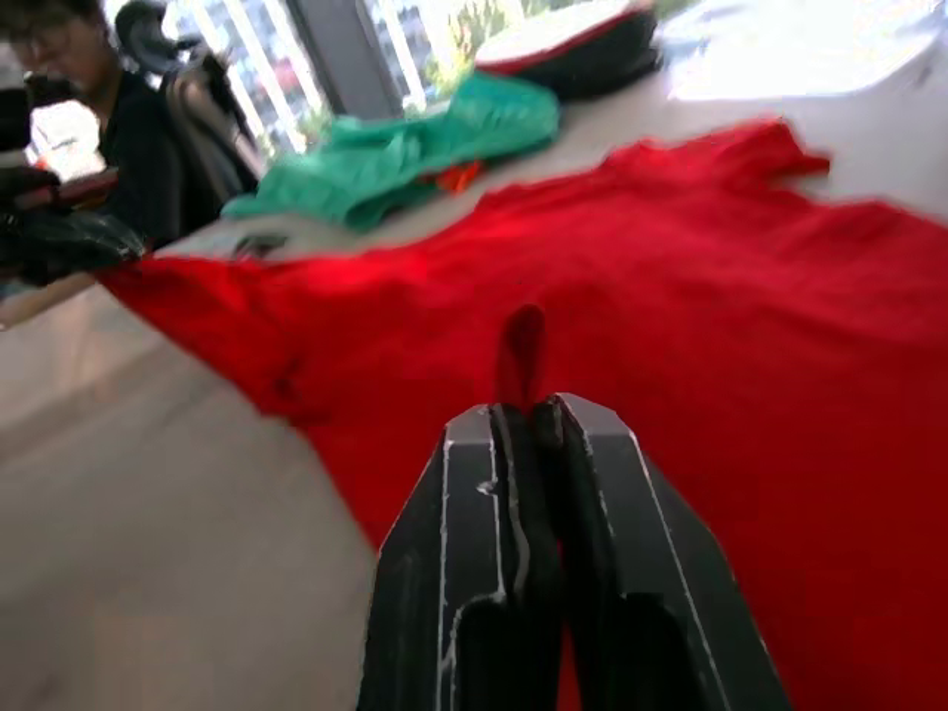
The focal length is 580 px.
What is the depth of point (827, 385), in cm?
18.5
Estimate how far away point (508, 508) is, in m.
0.06
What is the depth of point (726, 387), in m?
0.19
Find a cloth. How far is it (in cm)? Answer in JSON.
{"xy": [360, 177], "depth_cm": 52.0}
